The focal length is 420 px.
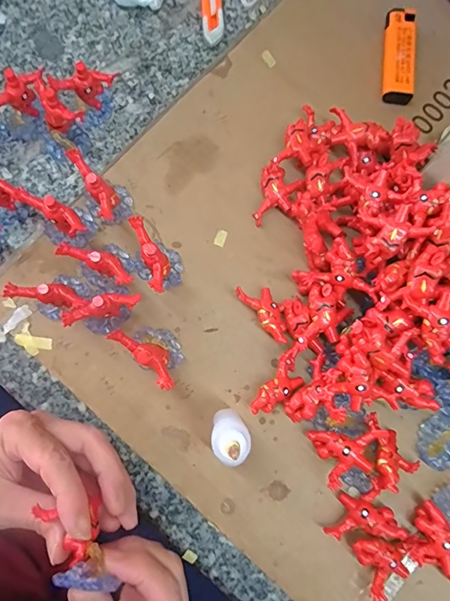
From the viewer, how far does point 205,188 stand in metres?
0.33

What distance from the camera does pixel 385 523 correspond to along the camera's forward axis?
0.888 feet

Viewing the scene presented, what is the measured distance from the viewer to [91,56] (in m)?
0.36

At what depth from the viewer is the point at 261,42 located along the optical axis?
366mm

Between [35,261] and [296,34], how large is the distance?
287mm

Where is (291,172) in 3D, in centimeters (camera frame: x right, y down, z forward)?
(5.0, -9.9, 33.3)

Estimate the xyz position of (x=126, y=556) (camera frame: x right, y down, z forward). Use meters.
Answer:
(-0.051, 0.132, 0.206)

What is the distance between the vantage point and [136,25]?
1.221 feet

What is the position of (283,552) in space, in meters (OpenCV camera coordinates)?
(0.039, 0.170, 0.275)

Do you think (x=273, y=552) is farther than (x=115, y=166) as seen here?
No

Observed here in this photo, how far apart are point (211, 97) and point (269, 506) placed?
0.32 m

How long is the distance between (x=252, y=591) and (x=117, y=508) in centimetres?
12.5

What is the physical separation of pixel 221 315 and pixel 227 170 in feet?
0.38

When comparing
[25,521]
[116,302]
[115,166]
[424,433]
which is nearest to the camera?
[25,521]

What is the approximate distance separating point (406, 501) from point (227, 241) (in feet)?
0.73

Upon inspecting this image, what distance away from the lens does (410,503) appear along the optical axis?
0.940 ft

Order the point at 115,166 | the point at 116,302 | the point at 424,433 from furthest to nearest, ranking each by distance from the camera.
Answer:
the point at 115,166 > the point at 424,433 > the point at 116,302

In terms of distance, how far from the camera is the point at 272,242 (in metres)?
0.33

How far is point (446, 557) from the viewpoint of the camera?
264mm

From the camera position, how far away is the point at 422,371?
283 millimetres

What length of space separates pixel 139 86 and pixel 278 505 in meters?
0.35

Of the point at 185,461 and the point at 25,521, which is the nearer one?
the point at 25,521
